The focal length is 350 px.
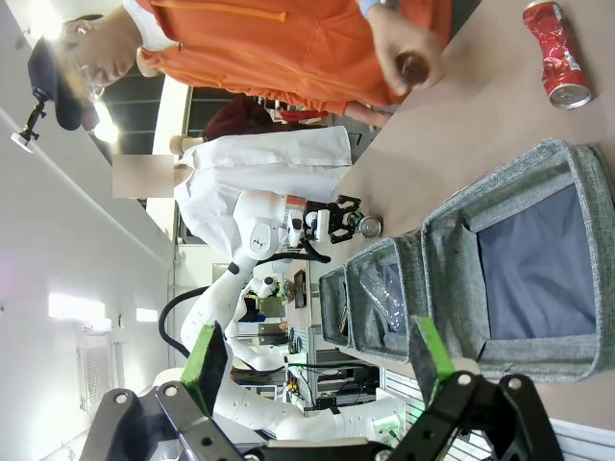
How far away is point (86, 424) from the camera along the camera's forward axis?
2.080m

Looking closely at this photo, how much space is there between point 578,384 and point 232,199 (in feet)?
3.989

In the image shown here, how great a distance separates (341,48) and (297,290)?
2.372 meters

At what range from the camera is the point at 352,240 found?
3.533 feet

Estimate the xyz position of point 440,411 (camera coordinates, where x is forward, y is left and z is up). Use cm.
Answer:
(8.1, -3.6, -4.7)

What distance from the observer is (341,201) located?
902 millimetres

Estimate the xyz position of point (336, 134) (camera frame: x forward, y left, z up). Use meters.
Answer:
(1.384, -0.119, 0.423)

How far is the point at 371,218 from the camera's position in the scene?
2.819ft

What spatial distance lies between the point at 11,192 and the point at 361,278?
222.5 centimetres

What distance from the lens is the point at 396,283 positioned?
0.752 meters

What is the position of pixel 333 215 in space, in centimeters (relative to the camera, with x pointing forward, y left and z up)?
(86.1, -6.5, 5.4)

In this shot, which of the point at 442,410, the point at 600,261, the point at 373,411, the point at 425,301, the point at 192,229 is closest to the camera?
the point at 442,410

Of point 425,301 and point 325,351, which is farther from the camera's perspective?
point 325,351

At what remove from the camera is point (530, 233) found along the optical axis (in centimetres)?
36.4

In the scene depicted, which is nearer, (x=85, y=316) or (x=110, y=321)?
(x=85, y=316)

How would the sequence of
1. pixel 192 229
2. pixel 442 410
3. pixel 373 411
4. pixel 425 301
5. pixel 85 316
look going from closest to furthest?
pixel 442 410
pixel 425 301
pixel 373 411
pixel 192 229
pixel 85 316

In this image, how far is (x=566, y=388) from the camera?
291 millimetres

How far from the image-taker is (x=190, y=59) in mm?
594

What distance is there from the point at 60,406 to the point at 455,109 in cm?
278.7

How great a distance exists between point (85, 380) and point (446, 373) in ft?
10.117

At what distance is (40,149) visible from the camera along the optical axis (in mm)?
1946

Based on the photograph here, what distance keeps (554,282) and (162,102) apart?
6952 mm

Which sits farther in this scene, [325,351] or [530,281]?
[325,351]
